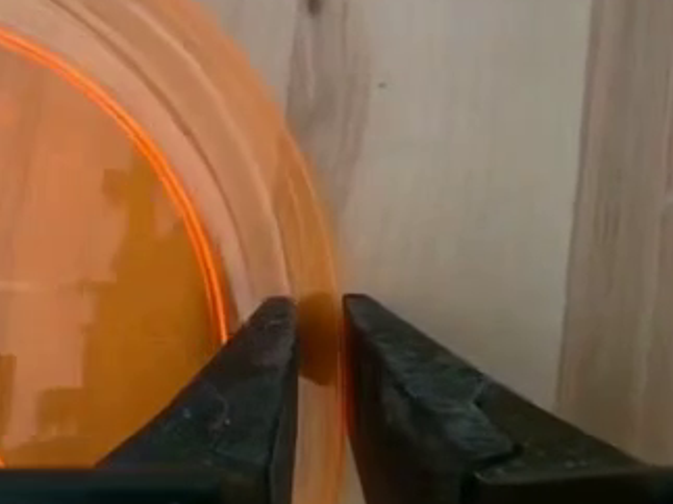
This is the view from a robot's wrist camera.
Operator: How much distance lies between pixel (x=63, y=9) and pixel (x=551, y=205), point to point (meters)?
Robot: 0.088 metres
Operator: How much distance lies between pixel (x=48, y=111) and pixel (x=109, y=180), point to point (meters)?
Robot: 0.017 metres
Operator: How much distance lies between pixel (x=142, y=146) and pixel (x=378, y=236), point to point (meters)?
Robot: 0.042 metres
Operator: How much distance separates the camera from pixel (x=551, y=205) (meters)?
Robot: 0.108 metres
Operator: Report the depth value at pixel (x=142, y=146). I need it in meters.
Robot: 0.110 metres
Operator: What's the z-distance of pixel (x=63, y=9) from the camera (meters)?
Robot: 0.111 metres
